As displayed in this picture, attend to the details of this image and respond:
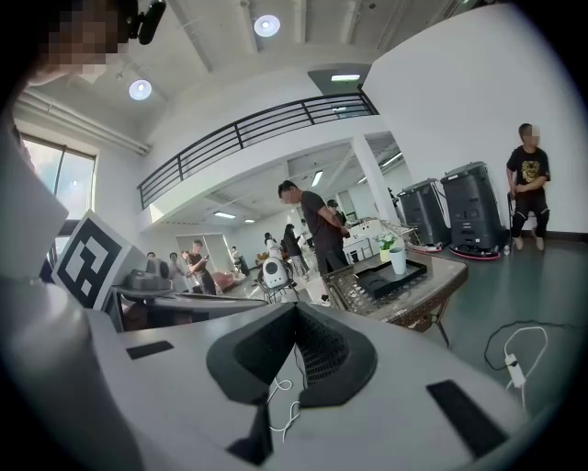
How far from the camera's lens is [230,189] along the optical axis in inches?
124.39

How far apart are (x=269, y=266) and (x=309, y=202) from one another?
3.406ft

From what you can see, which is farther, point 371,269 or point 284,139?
point 284,139

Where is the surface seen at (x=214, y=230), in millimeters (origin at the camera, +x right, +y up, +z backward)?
(-3570, 177, -5658)

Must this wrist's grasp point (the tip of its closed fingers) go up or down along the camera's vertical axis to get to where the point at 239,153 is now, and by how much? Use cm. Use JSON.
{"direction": "up", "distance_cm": 155.6}

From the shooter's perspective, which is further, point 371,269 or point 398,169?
point 398,169

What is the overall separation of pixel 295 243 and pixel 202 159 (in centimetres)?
289.8

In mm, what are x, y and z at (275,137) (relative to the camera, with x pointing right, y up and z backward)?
(-366, 1784, -2244)

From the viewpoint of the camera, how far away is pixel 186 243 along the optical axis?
3.992 metres

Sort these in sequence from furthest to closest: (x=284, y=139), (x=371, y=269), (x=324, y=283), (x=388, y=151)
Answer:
(x=388, y=151)
(x=284, y=139)
(x=324, y=283)
(x=371, y=269)

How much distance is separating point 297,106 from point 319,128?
89.7 cm

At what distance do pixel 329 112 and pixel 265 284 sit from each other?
3623mm

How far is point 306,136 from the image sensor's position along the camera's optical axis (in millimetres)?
2252

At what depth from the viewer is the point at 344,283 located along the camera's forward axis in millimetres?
763

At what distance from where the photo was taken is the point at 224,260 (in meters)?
5.477

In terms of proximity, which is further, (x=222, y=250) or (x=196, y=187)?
(x=222, y=250)

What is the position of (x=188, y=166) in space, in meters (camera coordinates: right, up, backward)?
(-2.376, 1.530, -2.476)

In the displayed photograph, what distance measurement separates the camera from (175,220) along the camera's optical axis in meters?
3.450

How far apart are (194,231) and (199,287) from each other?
2886 millimetres

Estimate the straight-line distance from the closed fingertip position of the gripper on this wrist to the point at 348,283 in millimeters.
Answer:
749

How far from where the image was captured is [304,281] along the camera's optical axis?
327.8 centimetres

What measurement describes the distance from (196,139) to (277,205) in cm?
351.1

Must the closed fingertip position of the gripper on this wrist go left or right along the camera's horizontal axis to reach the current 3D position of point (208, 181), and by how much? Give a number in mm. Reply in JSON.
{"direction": "left", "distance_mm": 1645}

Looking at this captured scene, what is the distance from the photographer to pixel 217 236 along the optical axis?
5.520 metres

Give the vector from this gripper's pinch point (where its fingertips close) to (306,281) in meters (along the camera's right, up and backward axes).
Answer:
(0.283, -1.102, -3.158)

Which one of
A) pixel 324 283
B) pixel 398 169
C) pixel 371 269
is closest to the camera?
pixel 371 269

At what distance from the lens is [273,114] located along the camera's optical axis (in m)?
2.408
